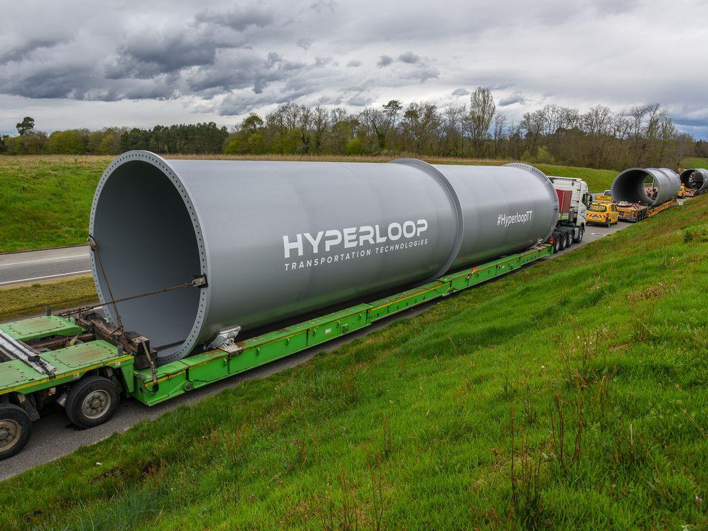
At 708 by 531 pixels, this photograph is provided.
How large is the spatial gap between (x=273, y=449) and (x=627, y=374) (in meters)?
3.84

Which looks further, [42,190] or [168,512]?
[42,190]

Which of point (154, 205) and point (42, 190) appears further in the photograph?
point (42, 190)

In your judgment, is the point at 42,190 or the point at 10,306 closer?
the point at 10,306

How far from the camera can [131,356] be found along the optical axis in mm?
7075

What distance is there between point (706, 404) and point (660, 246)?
974 cm

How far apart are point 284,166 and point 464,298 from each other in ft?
21.3

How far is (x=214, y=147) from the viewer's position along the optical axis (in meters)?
69.3

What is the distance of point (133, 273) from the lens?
947 cm

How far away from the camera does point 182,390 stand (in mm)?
7448

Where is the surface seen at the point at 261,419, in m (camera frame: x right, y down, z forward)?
(-1.35, 2.24, 6.52)

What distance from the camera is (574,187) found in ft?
72.7

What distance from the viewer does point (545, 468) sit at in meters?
3.28

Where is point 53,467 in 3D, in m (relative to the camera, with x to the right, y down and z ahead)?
(-3.90, 2.62, 5.74)

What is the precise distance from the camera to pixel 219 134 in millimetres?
69625

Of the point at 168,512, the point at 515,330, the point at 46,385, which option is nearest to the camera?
the point at 168,512

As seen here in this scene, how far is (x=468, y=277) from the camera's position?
522 inches

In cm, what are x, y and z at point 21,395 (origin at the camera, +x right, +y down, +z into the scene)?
(-459, 180, 609)

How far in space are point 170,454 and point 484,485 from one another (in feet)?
14.3

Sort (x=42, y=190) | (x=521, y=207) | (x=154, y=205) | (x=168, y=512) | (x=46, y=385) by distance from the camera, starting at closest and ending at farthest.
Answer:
(x=168, y=512)
(x=46, y=385)
(x=154, y=205)
(x=521, y=207)
(x=42, y=190)

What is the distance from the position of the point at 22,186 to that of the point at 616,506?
108 feet

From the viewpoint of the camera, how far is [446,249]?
12.2 m

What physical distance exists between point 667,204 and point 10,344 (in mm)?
41710
